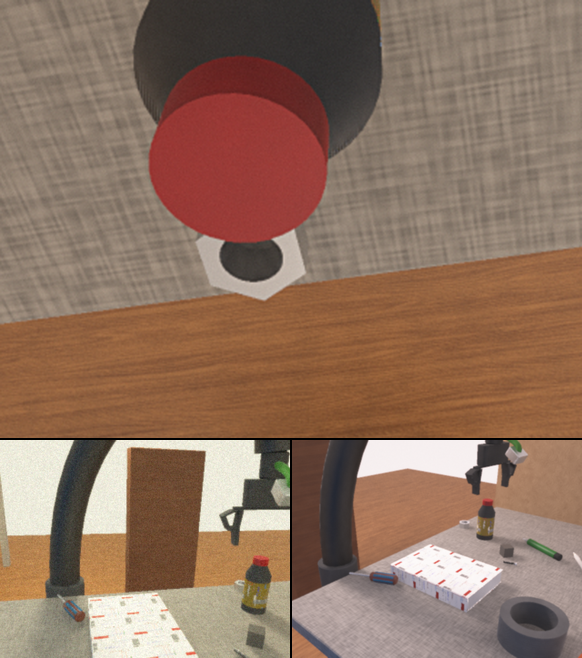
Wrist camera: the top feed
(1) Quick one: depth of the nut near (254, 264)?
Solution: Around 0.305 metres
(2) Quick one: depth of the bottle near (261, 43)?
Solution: Around 0.156 metres
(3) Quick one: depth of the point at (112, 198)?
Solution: Around 0.302 metres
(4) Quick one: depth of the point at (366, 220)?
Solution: Around 0.301 metres
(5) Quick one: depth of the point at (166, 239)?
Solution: Around 0.311 metres
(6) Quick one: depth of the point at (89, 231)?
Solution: Around 0.311 metres
